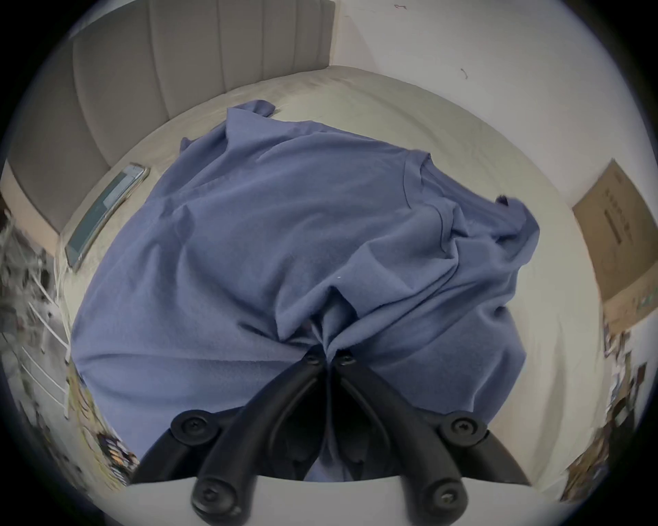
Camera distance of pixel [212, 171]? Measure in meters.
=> 0.144 meters.
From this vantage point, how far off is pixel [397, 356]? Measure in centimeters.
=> 11.0 centimeters.
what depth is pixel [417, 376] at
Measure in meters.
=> 0.104 meters.
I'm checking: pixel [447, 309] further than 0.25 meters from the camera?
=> No.
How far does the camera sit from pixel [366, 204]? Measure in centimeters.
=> 15.2 centimeters.
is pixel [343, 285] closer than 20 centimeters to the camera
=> Yes.
